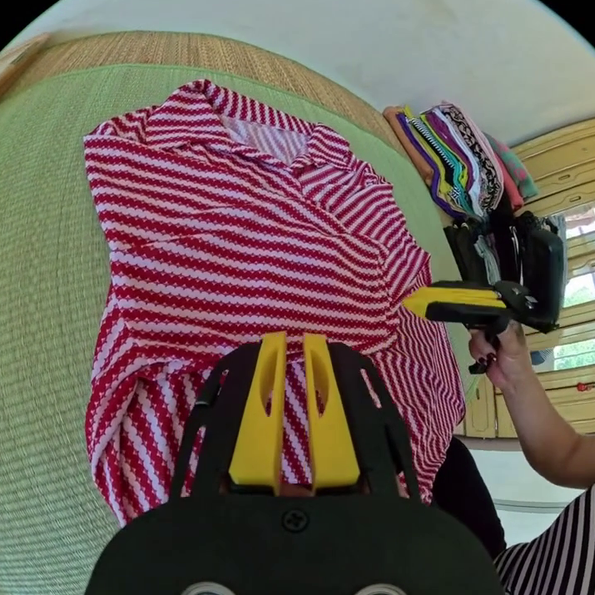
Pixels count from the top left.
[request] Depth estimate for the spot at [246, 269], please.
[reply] Approximately 9.0 in
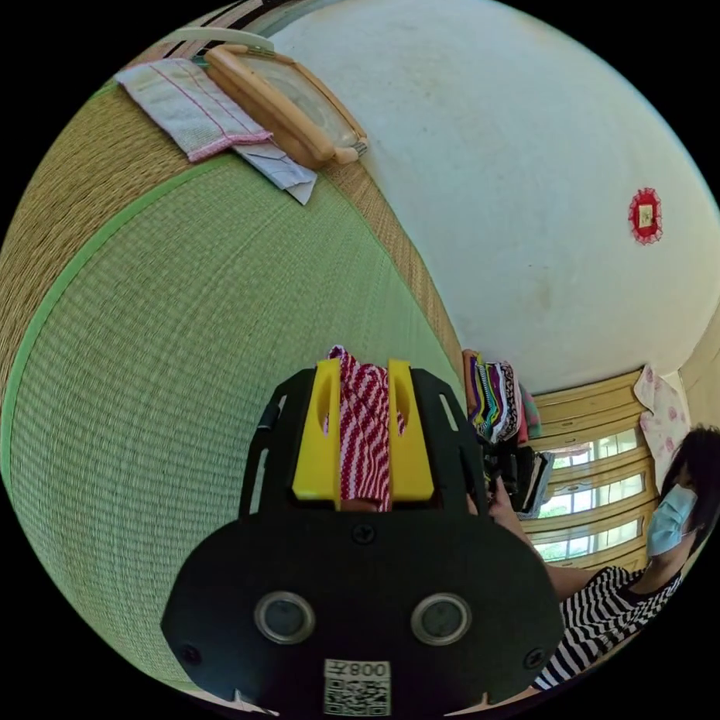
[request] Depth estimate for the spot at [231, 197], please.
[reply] Approximately 7.6 in
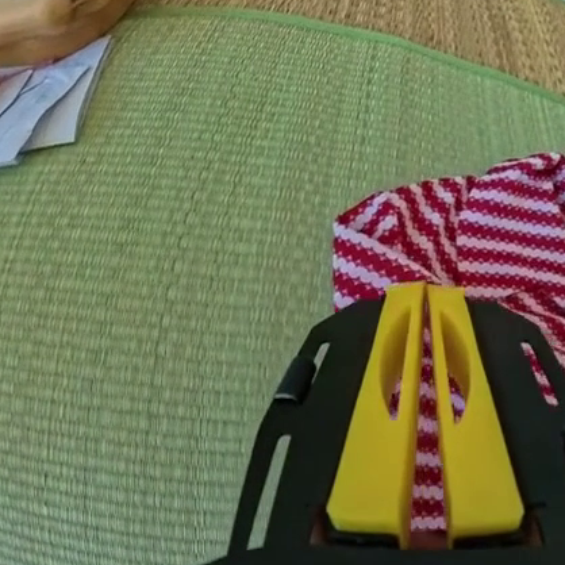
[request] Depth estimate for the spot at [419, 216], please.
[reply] Approximately 9.9 in
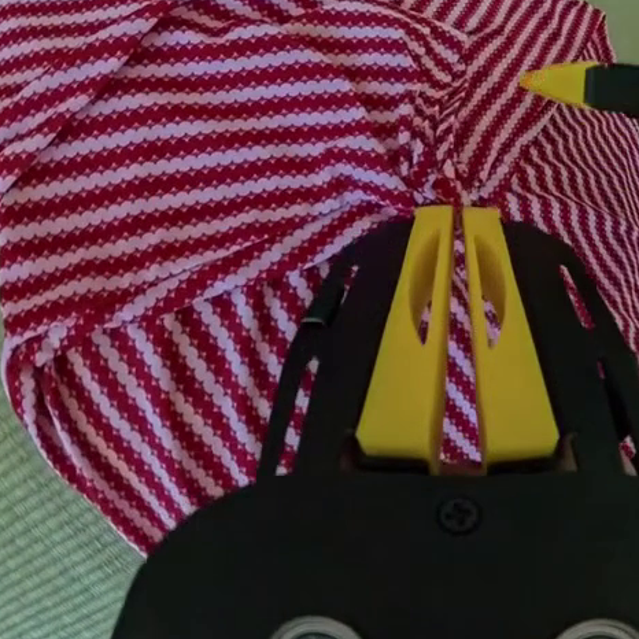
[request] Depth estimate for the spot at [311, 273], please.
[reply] Approximately 9.0 in
